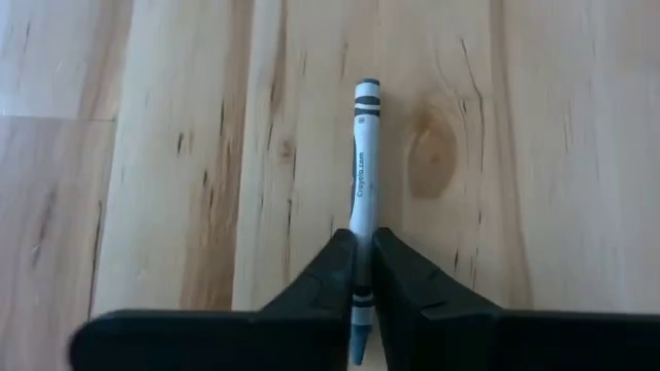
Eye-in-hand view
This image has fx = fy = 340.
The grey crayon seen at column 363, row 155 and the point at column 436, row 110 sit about 2.6 cm from each other.
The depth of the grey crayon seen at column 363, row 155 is 9.4 cm.
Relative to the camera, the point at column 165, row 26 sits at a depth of 10.0 cm.
